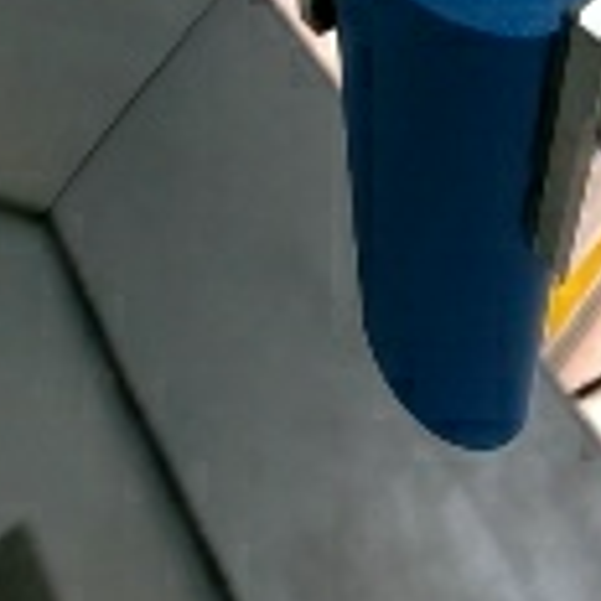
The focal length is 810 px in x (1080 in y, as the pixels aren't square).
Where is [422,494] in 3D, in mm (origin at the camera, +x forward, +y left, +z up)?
(418, -64, -75)

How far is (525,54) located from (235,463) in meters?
0.337

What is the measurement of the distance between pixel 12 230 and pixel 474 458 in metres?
0.280

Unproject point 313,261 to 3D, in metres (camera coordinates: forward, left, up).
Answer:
(0.490, -0.009, 0.018)

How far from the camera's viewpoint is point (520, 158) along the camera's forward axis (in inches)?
4.77

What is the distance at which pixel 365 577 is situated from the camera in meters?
0.398

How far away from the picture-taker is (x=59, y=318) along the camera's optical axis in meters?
0.463

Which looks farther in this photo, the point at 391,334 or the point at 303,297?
the point at 303,297

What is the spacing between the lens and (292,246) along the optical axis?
495mm

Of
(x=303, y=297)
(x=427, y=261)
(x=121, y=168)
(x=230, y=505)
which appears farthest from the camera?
(x=121, y=168)

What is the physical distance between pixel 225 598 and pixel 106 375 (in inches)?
4.59

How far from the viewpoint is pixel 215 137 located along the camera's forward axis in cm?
53.7

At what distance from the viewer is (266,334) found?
46.5cm

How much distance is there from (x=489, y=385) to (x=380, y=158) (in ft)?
0.162

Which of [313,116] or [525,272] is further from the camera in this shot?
[313,116]

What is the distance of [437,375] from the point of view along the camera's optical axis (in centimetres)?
16.2

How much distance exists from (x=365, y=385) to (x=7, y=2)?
0.857ft

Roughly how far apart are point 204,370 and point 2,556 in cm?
17.3

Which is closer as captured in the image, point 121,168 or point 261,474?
point 261,474

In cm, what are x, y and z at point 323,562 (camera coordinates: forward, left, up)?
(40.1, -1.2, -9.6)

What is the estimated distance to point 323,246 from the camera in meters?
0.496

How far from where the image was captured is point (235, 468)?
425 mm

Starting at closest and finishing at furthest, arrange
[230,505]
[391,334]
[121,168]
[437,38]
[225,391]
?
1. [437,38]
2. [391,334]
3. [230,505]
4. [225,391]
5. [121,168]
